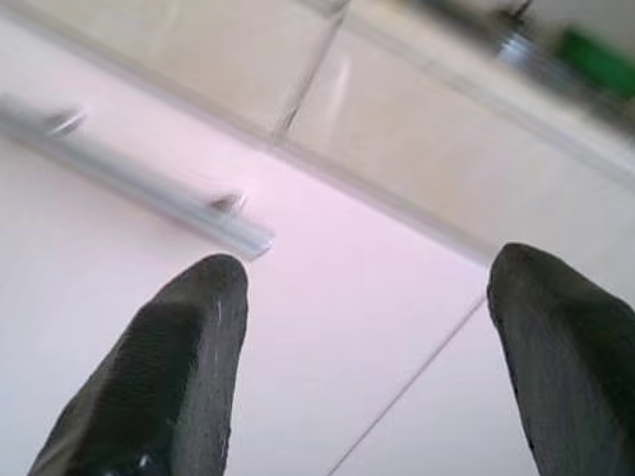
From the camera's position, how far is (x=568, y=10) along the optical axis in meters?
0.800

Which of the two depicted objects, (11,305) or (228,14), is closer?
(228,14)

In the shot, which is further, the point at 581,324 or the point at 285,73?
the point at 285,73

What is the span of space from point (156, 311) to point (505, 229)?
0.770 ft

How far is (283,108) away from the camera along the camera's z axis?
0.859 ft

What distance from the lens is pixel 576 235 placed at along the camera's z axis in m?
0.274

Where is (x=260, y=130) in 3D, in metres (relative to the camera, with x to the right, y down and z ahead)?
(-0.028, -0.052, 0.270)

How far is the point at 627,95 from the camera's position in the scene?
2.513ft

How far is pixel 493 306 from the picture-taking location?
0.346 feet

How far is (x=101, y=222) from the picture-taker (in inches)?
12.24

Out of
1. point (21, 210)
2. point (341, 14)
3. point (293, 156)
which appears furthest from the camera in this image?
point (21, 210)

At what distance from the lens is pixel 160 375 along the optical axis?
0.205ft

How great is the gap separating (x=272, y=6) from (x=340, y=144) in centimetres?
6.9

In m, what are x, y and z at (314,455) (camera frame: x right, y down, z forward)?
(-0.002, 0.153, 0.391)

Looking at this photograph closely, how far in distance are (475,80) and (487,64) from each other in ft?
0.036

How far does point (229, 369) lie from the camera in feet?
0.285

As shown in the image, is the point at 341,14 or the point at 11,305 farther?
the point at 11,305

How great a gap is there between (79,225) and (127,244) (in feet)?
0.097

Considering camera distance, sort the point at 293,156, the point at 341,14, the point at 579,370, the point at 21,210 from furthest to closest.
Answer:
1. the point at 21,210
2. the point at 293,156
3. the point at 341,14
4. the point at 579,370

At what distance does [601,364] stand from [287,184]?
228 millimetres

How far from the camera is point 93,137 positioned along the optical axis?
0.941ft

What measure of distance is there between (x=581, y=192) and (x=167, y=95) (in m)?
0.203

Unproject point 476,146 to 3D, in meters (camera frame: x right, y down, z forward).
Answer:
(0.074, -0.043, 0.258)
